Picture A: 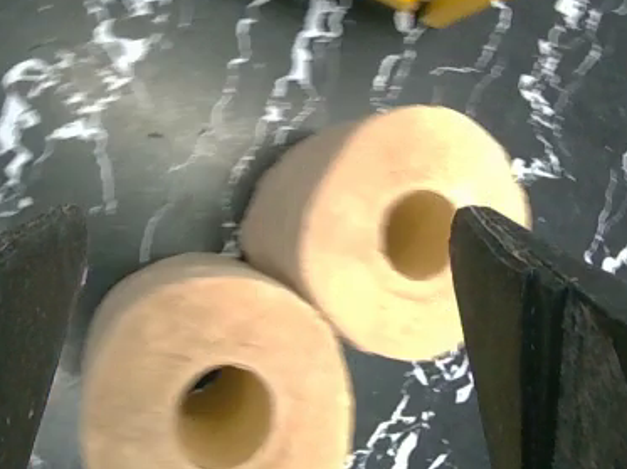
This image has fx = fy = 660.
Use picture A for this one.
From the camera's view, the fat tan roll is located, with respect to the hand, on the left.
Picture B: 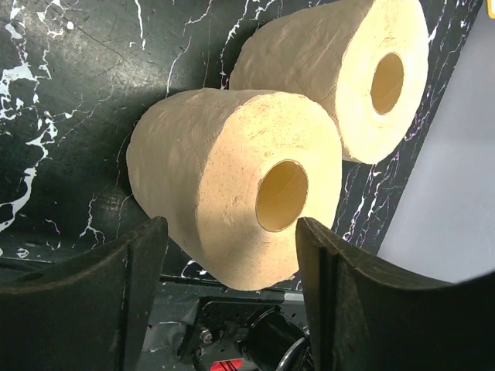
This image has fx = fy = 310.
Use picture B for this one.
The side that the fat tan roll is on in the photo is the right.
